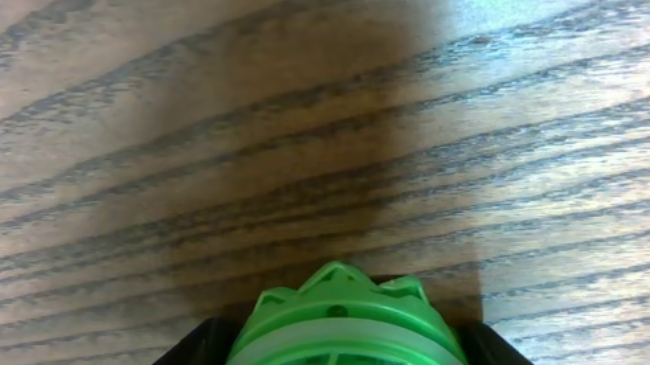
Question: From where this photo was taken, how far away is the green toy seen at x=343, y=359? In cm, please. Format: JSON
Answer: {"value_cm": 7.3}

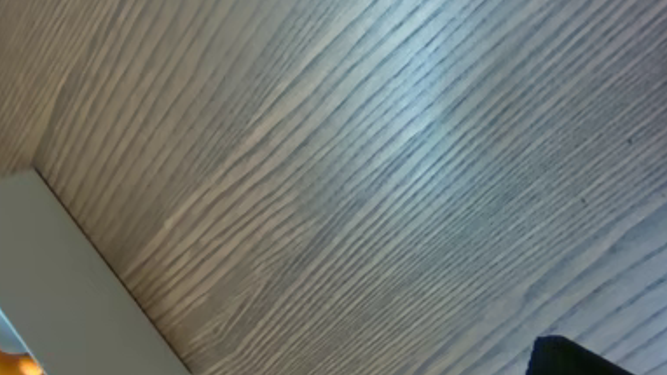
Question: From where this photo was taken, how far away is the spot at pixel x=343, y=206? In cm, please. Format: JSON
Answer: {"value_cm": 32.5}

